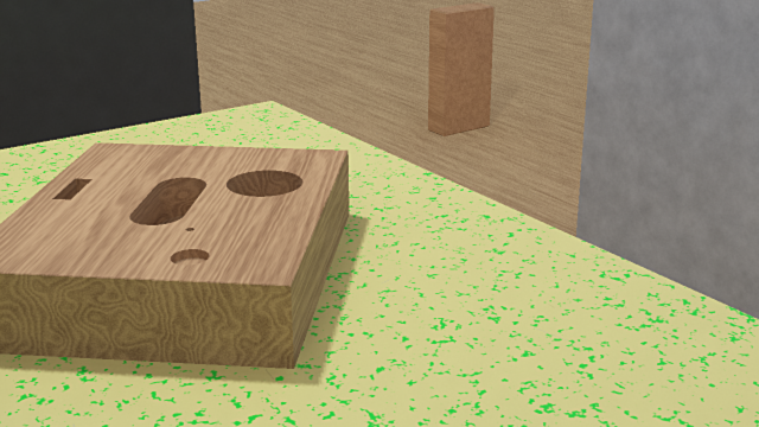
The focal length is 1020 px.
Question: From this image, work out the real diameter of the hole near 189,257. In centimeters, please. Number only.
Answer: 2.1

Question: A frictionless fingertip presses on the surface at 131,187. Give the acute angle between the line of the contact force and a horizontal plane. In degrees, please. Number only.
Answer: 90

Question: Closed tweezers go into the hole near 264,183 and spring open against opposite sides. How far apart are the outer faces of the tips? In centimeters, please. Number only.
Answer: 4.9

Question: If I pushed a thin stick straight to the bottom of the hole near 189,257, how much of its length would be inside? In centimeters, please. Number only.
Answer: 0.5

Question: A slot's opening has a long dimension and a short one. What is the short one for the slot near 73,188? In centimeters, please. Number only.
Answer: 1.2

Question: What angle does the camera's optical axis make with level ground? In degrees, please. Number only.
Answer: 22

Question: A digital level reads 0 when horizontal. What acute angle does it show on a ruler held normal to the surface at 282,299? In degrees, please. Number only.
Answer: 0

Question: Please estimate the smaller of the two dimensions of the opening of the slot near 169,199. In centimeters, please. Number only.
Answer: 3.2

